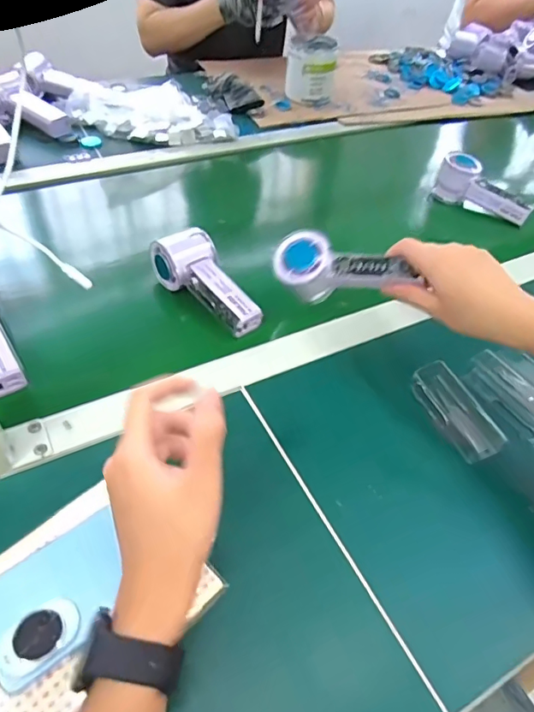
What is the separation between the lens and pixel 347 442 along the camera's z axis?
0.444m

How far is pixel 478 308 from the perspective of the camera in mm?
428

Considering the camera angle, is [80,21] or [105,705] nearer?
[105,705]

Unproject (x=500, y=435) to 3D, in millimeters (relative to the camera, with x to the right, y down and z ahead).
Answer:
(210, 71, 442)

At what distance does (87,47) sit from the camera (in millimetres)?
1288

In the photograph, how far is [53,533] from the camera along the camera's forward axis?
372mm

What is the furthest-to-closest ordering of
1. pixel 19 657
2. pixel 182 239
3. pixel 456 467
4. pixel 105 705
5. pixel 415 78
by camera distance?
pixel 415 78, pixel 182 239, pixel 456 467, pixel 19 657, pixel 105 705

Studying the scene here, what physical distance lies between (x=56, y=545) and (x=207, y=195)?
1203mm

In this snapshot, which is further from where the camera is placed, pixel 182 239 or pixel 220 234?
pixel 220 234

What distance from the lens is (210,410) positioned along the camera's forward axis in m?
0.302

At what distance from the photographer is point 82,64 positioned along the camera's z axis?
1304 mm

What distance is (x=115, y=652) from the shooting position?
0.877ft

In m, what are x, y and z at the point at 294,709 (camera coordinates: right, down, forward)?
(0.021, 0.273, 0.380)

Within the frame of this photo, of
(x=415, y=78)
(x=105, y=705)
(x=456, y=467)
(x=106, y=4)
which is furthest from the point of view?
(x=106, y=4)

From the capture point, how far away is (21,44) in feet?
3.851

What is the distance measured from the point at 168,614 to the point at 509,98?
1182 millimetres

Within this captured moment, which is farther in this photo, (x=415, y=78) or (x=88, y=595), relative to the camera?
(x=415, y=78)

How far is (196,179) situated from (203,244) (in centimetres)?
91.0

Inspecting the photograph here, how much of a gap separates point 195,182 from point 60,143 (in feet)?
2.047

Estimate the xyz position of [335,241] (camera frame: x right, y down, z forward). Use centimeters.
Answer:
(38.3, -64.2, 276.4)

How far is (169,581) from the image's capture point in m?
0.283

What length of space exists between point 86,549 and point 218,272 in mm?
314

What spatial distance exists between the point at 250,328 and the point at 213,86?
2.032ft
